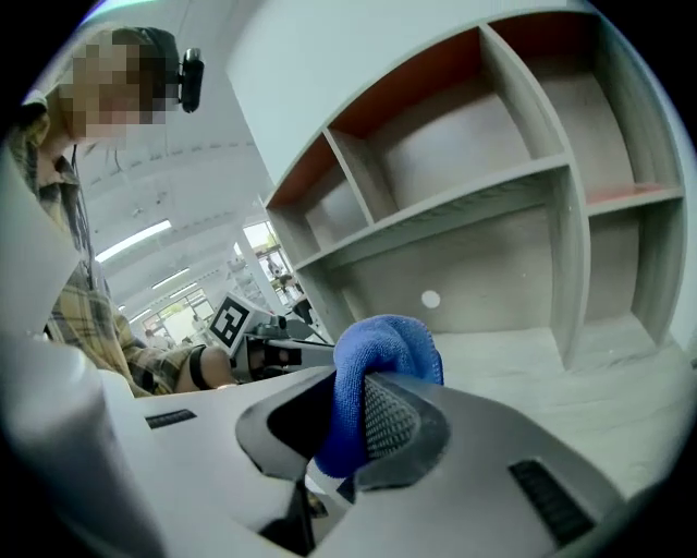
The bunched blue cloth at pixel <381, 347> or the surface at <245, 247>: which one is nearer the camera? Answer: Pretty sure it's the bunched blue cloth at pixel <381, 347>.
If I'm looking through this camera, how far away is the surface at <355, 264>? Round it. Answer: The depth is 52 centimetres.
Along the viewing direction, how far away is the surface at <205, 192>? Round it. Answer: Close to 196 centimetres.
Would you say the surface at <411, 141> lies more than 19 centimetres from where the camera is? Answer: Yes
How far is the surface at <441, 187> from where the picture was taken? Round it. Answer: Its depth is about 29 centimetres.
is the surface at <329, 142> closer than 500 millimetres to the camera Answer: Yes
